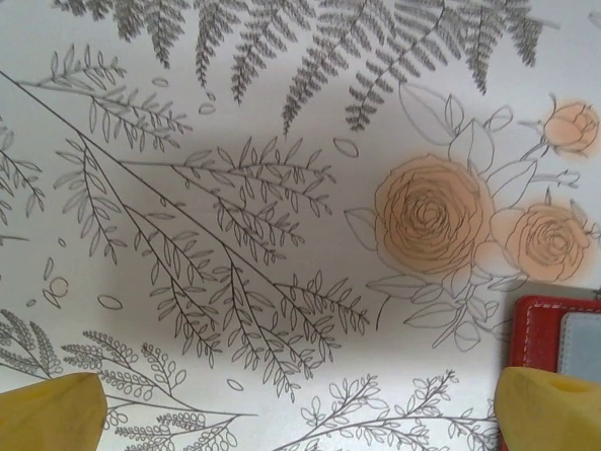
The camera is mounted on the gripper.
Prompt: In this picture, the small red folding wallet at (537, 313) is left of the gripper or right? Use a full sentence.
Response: In this image, the small red folding wallet at (537, 313) sits on the gripper's right.

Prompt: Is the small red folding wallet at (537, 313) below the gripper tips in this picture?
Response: No.

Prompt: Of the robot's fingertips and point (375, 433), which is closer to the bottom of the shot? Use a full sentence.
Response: Point (375, 433) is nearer the bottom of the shot than the robot's fingertips.

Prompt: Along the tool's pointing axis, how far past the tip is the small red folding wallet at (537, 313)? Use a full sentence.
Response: The approach-axis offset between the TCP and the small red folding wallet at (537, 313) is 35 mm.

